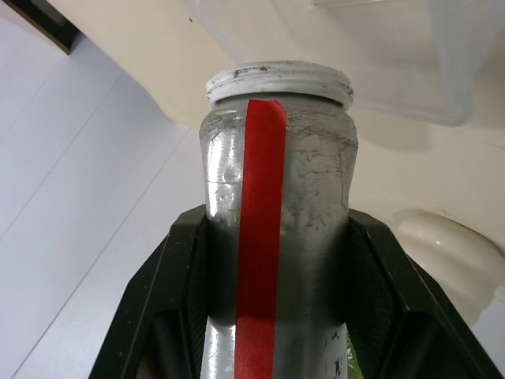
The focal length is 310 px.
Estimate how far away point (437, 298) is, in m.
0.061
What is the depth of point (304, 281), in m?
0.073
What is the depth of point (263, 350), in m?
0.074
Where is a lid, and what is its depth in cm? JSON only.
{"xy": [295, 76], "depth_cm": 7.3}
